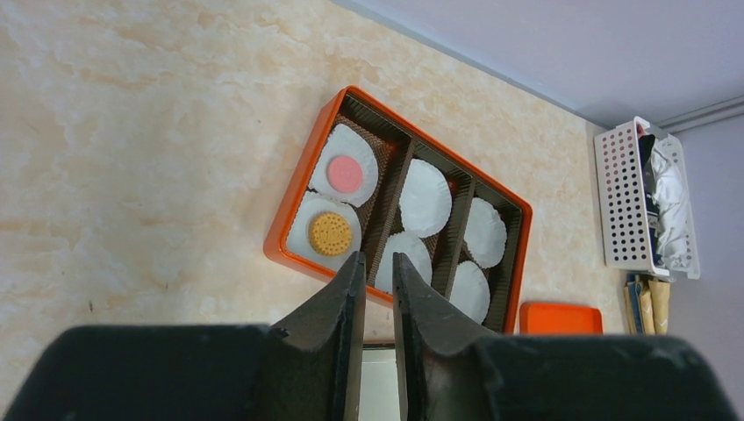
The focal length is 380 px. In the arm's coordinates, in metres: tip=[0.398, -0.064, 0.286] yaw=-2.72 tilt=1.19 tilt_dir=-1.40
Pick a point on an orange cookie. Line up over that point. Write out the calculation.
Orange cookie: pixel (329, 225)
Where the gripper would land: (235, 288)
Offset right in the image ≈ 0.089 m
Offset up in the image ≈ 0.070 m
Image right, in the arm's axes = (cos(yaw), sin(yaw)) = (cos(-2.72), sin(-2.72)) = (-0.912, -0.409)
Image up, in the arm's axes = (-sin(yaw), cos(yaw)) = (0.409, -0.912)
Move = offset right × image right + offset up × image up = 0.089 × (-0.912, -0.409) + 0.070 × (0.409, -0.912) = (-0.053, -0.100) m
New position = tip + move = (0.398, -0.064) + (-0.053, -0.100) = (0.345, -0.164) m
Length of the move = √((-0.053)² + (-0.100)²) = 0.113 m
Already lined up (within 0.02 m)? 0.113 ≥ 0.02, so no
